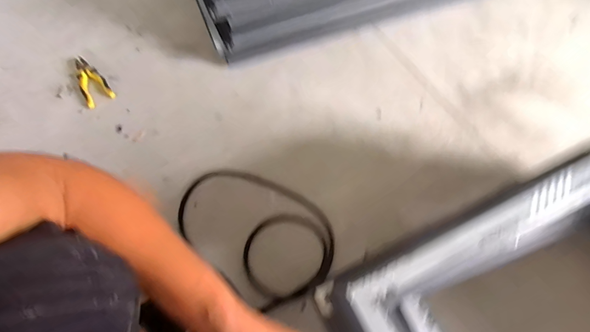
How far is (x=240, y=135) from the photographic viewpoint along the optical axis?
2.616 feet

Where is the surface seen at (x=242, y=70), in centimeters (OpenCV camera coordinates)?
(-13.4, -24.4, 86.5)

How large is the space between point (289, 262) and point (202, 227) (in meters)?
0.19

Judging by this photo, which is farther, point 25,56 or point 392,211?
point 25,56

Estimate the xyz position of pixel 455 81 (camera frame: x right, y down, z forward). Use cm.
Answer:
(40.3, -21.3, 85.1)

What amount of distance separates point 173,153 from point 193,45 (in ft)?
1.35

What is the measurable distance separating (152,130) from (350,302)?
62.2 cm

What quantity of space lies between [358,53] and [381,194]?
0.39 meters

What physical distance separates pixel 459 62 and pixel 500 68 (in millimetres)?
101

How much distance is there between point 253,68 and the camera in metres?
0.86

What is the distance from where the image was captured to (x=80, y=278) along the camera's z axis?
20.9 cm

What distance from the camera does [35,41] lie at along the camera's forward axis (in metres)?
0.96

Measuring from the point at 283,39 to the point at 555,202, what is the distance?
692 millimetres

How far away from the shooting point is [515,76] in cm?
84.9

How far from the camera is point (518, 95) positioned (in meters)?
0.81

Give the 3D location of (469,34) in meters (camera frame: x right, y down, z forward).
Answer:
(0.479, -0.362, 0.930)

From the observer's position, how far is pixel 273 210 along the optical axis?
68.5 centimetres

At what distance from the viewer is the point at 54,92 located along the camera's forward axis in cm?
85.5

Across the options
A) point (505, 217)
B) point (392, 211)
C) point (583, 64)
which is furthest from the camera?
point (583, 64)

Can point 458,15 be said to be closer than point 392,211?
No

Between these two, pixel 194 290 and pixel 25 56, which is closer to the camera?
pixel 194 290

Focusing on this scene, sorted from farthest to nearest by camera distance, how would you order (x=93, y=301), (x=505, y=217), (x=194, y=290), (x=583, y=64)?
(x=583, y=64) → (x=505, y=217) → (x=194, y=290) → (x=93, y=301)

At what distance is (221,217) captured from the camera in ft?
2.26
